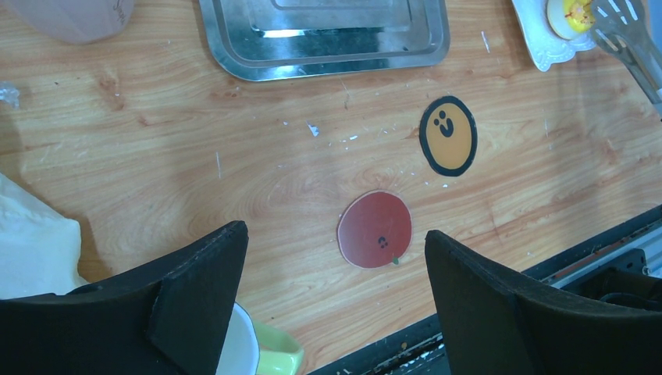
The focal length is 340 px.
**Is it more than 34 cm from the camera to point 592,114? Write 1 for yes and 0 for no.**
1

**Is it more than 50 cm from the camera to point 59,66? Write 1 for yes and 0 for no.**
0

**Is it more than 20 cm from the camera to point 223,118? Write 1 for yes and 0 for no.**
1

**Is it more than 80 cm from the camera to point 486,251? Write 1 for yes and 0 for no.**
0

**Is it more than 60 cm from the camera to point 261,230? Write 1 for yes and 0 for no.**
0

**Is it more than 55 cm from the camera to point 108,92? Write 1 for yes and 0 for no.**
0

